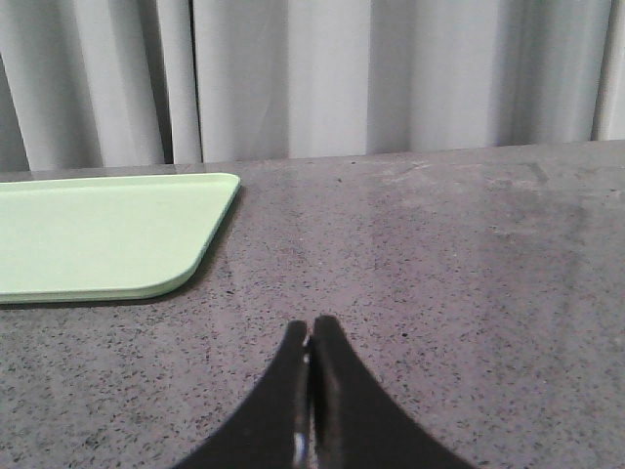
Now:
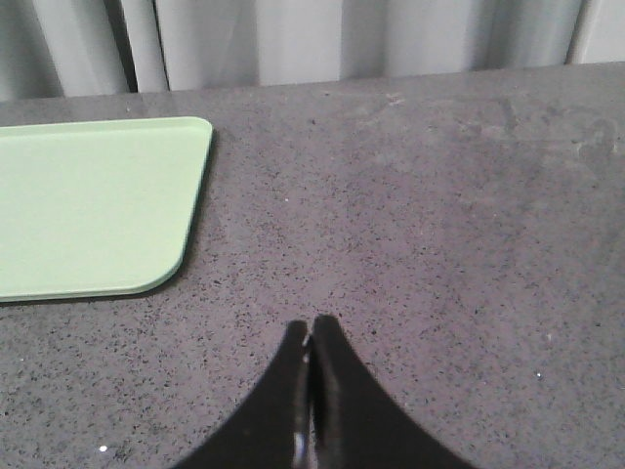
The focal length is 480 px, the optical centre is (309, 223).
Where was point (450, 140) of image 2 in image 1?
[480, 190]
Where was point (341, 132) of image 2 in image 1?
[367, 186]
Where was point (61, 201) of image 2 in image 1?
[80, 232]
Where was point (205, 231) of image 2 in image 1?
[222, 254]
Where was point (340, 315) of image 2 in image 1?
[365, 319]
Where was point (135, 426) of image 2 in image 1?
[115, 415]
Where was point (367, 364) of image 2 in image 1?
[398, 363]
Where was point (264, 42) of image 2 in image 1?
[294, 120]
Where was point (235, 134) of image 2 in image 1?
[262, 188]
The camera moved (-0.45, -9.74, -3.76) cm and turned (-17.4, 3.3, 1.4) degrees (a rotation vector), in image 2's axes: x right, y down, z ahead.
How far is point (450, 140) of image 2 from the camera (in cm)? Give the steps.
In image 1: (480, 190)
Lens distortion: small
Corrected for the turn = (480, 190) rotated by (17.4, -3.3, -1.4) degrees = (457, 34)
Shift in y = 34 - 140 = -106 px
Pixels from centre = 34 - 223 = -189 px
Depth = (focal length × move down - pixels from centre × move ahead) / shift = (480 × (-9.74) - (-189) × (-3.76)) / (-106) = (-4675.2 - 710.64) / (-106) = -5385.84 / (-106) = 50.8 cm
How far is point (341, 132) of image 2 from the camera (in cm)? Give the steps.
In image 1: (367, 186)
Lens distortion: small
Corrected for the turn = (367, 186) rotated by (17.4, -3.3, -1.4) degrees = (339, 30)
Shift in y = 30 - 132 = -102 px
Pixels from centre = 30 - 223 = -193 px
Depth = (focal length × move down - pixels from centre × move ahead) / shift = (480 × (-9.74) - (-193) × (-3.76)) / (-102) = (-4675.2 - 725.68) / (-102) = -5400.88 / (-102) = 52.9 cm
